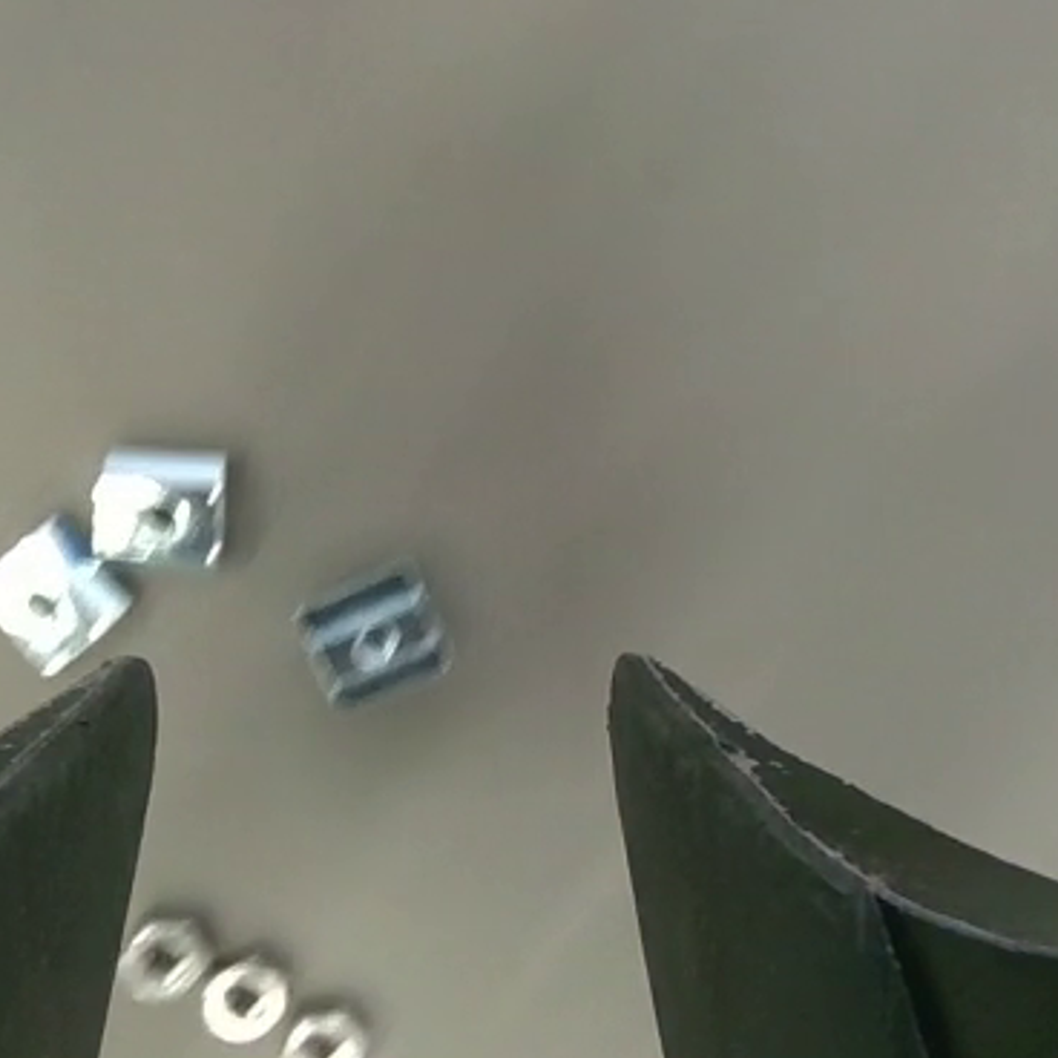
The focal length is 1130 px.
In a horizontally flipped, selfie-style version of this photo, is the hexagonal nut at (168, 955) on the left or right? right
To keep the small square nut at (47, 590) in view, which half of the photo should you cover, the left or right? right
